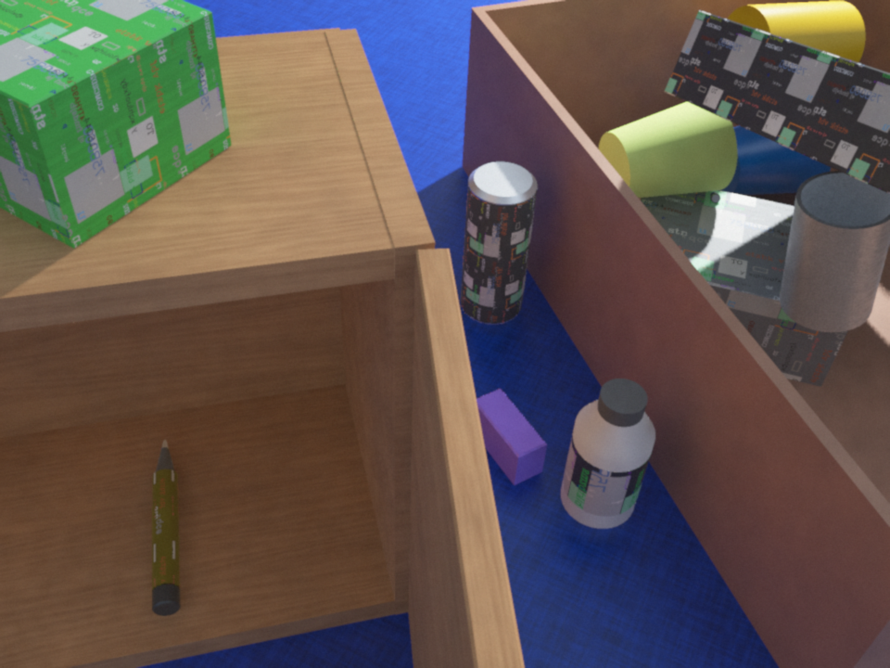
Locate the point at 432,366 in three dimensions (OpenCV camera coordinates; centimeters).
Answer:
(-0.5, 1.2, 34.2)

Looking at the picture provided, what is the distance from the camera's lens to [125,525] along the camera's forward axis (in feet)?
2.043

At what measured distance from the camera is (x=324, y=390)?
71.4 centimetres

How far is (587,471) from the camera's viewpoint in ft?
2.033

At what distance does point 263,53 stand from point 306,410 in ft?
0.947

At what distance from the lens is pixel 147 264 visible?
0.374 meters

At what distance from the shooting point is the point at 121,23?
1.235 feet

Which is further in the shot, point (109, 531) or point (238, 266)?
point (109, 531)

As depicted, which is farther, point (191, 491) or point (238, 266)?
point (191, 491)

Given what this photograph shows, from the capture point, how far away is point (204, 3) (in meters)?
1.188

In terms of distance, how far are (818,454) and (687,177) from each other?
1.051 ft

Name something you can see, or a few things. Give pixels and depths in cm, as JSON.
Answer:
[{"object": "can", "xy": [497, 241], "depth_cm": 72.6}, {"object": "block", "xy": [510, 437], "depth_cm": 66.5}]

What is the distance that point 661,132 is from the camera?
2.460 feet

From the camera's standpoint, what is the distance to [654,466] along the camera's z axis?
2.266 feet

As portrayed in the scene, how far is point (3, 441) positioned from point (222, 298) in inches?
14.70

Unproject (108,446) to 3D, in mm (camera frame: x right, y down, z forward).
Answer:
(-240, 80, 668)

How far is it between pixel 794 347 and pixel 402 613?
1.213 feet

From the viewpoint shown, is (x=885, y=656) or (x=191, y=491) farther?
(x=191, y=491)
